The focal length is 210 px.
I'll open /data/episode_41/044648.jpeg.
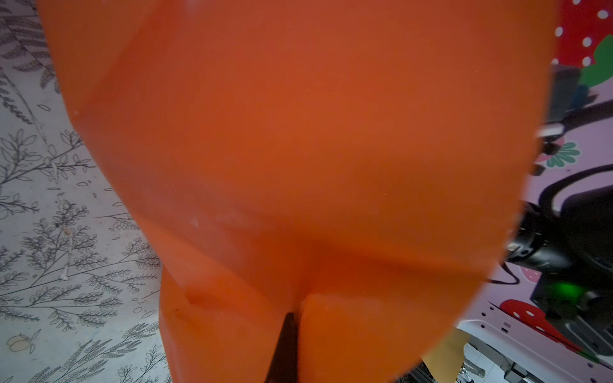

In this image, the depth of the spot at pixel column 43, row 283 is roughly 15.4 centimetres.
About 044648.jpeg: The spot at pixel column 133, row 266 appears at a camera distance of 18.6 centimetres.
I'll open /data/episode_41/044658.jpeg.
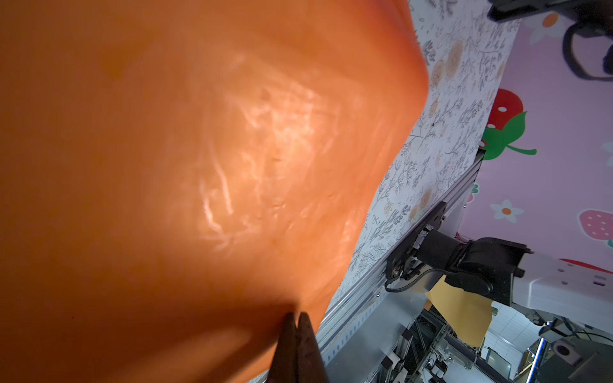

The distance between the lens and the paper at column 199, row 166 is 4.4 centimetres.
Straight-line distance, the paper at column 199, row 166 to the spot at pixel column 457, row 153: 49.1 centimetres.
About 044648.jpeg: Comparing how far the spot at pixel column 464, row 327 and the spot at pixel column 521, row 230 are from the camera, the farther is the spot at pixel column 464, row 327.
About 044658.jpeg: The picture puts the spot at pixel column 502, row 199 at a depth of 56.5 centimetres.
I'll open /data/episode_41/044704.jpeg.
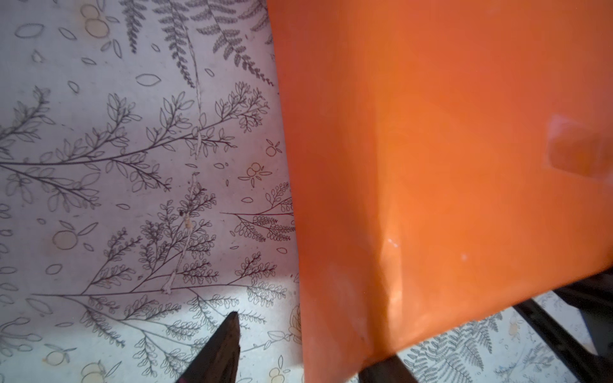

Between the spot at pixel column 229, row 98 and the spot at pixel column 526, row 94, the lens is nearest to the spot at pixel column 526, row 94.
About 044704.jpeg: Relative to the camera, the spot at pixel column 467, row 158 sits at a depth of 6.0 centimetres.
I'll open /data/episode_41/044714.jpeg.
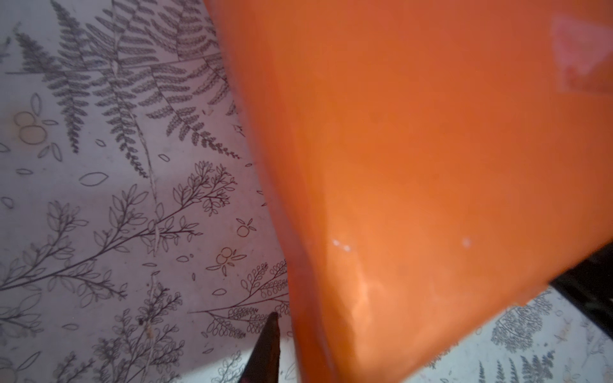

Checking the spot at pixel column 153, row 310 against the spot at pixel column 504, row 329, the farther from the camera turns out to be the spot at pixel column 504, row 329.
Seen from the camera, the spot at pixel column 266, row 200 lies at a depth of 11.3 centimetres.
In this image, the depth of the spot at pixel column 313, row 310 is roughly 9.3 centimetres.
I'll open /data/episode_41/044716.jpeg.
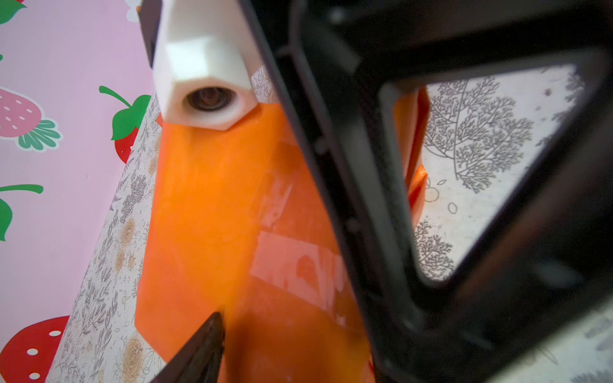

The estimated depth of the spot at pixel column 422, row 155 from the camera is 14.5 centimetres.
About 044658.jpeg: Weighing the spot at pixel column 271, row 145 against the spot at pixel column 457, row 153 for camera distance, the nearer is the spot at pixel column 271, row 145.
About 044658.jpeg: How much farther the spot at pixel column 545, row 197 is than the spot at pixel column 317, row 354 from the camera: 42.7 centimetres.
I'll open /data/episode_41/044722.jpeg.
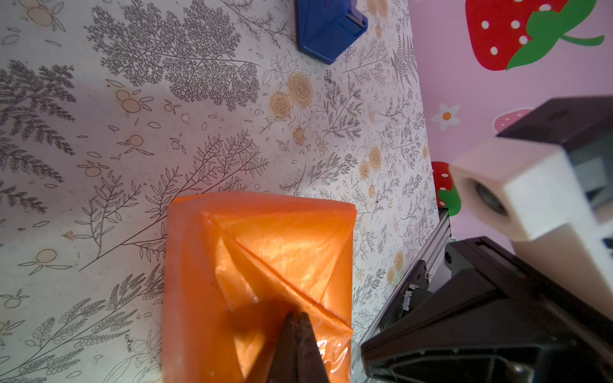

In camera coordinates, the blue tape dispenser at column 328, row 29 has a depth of 23.7 centimetres.
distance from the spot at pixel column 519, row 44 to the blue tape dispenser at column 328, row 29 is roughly 44.2 centimetres
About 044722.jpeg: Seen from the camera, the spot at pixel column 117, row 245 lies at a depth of 15.8 centimetres.
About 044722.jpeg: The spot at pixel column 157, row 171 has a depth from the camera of 17.3 centimetres.
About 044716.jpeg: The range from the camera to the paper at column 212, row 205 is 11.2 centimetres.
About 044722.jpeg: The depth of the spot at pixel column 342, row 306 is 11.1 centimetres.
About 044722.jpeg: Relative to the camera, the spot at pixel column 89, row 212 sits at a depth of 14.8 centimetres.
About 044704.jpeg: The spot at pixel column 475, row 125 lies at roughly 6.1 centimetres from the camera.
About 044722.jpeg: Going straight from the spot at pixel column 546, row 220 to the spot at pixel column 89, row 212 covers 24.2 centimetres.
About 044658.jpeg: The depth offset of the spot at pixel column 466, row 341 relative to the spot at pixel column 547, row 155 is 24.9 centimetres.
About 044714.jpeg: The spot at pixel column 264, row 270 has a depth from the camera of 11.5 centimetres.
